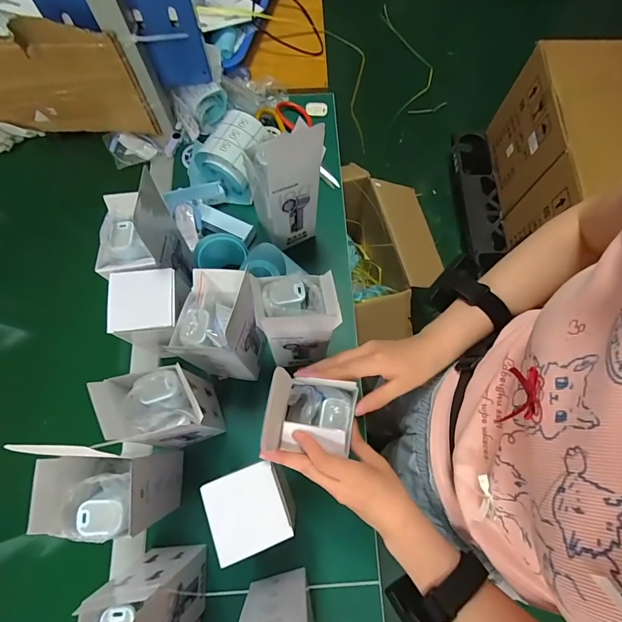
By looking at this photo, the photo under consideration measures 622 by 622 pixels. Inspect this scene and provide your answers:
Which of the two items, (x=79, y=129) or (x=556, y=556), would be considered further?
(x=79, y=129)

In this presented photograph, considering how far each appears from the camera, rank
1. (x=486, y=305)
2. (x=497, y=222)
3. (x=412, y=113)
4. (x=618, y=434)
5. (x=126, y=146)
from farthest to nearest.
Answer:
(x=412, y=113) > (x=497, y=222) > (x=126, y=146) > (x=486, y=305) > (x=618, y=434)

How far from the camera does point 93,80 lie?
580mm

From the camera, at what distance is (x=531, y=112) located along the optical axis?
1.108 m

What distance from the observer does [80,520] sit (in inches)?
13.62

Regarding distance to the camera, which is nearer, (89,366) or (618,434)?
(618,434)

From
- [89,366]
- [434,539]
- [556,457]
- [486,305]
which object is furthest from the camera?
[89,366]

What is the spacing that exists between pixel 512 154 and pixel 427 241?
0.443 meters

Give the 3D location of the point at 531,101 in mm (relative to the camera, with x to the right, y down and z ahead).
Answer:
(654, -620, 1111)

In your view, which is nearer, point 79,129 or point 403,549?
point 403,549

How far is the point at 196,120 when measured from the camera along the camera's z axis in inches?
25.84

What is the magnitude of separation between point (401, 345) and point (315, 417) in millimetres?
119

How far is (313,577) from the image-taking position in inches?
18.75

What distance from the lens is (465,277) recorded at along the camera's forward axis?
40.9cm

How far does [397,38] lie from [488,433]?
6.544ft

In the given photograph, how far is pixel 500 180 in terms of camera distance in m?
1.311

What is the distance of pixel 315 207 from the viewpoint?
22.22 inches

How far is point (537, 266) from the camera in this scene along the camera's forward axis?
0.373m

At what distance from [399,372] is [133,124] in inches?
24.94

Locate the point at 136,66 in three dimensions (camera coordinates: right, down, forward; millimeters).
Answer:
(-263, -369, 566)

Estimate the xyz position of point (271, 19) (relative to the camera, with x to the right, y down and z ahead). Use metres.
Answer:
(-0.076, -0.561, 0.722)

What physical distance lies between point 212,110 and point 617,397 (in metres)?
0.711

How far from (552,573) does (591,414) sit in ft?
0.288
